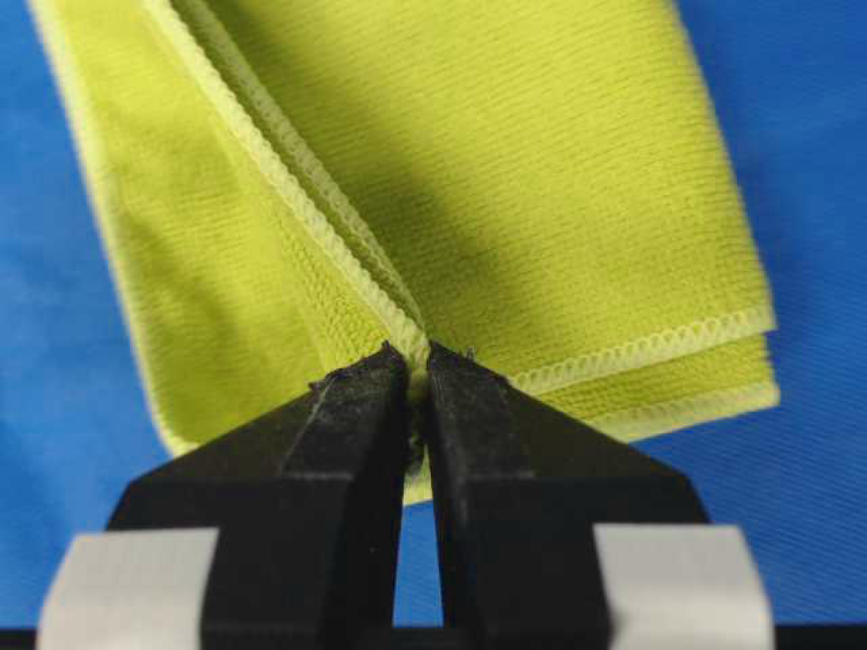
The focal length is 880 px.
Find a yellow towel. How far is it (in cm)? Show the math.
Location: (524, 202)
Opposite edges: (100, 226), (741, 207)
Apparent size = √((741 - 100)² + (226 - 207)²) = 641 px
Physical size ≈ 13.5 cm
Depth = focal length × physical size / apparent size = 880 × 13.5 / 641 = 18.5 cm
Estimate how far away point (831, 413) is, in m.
0.19
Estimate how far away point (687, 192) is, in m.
0.18
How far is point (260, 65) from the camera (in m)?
0.19
